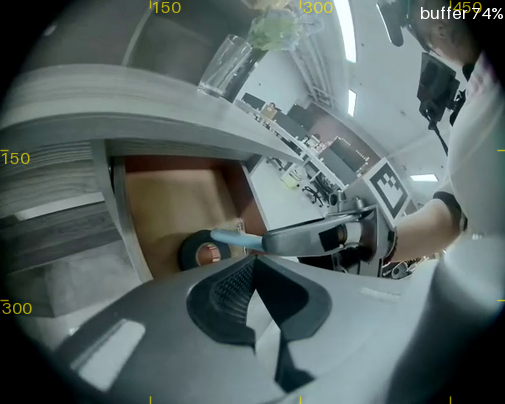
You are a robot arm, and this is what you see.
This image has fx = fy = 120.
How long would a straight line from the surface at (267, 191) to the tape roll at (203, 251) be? 157.6 cm.
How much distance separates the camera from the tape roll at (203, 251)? 14.6 cm.
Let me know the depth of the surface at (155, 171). 14.1 cm.
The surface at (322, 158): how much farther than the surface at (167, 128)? 173.3 cm.
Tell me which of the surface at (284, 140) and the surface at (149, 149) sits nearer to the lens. The surface at (149, 149).
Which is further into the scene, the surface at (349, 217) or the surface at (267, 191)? The surface at (267, 191).
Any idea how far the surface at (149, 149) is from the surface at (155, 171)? 7.0 cm.
